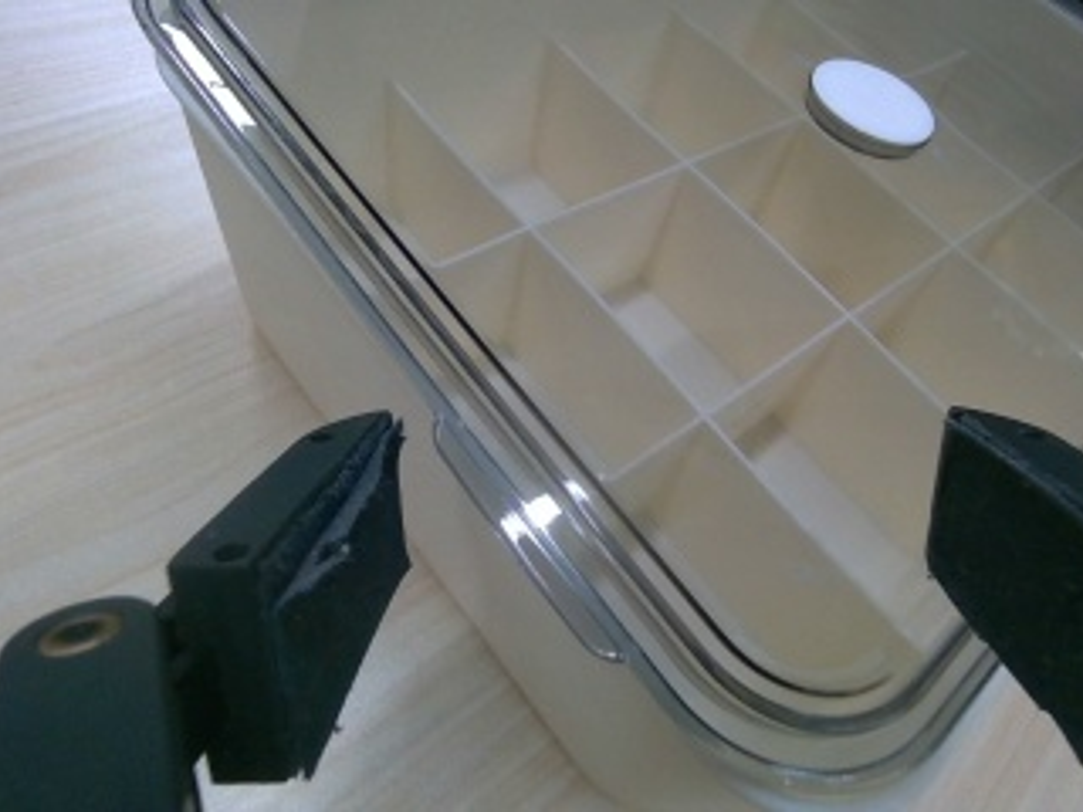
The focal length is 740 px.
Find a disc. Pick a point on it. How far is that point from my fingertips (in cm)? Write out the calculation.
Where the fingertips would meet: pixel (658, 455), depth ≈ 11.4 cm
Disc: pixel (871, 106), depth ≈ 19.2 cm
Forward = object depth - fingertip depth = 19.2 - 11.4 = 7.8 cm
Right of the fingertips ≈ 6.3 cm
Down from the fingertips ≈ -8.6 cm
Total distance = sqrt(forward^2 + right^2 + down^2) = sqrt(7.8^2 + 6.3^2 + (-8.6)^2) = 13.2 cm
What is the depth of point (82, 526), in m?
0.163
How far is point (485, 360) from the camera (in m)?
0.112
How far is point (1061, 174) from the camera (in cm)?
27.0
